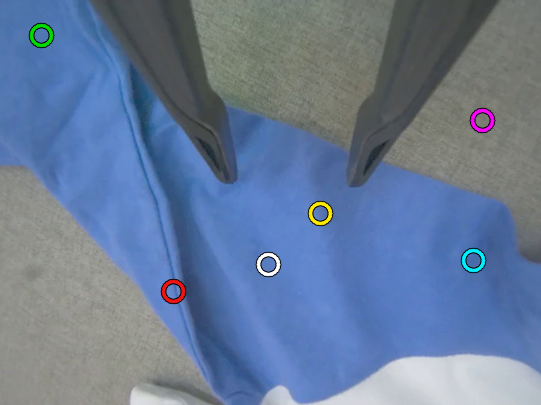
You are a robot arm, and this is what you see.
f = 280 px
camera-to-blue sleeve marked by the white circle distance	11.8 cm
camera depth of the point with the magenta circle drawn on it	9.7 cm
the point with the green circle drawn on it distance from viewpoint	11.9 cm
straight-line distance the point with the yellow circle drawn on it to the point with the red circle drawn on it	6.9 cm
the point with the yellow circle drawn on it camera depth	11.0 cm
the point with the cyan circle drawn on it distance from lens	10.3 cm
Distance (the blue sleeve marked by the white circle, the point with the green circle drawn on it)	13.2 cm
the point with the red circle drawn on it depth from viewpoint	12.0 cm
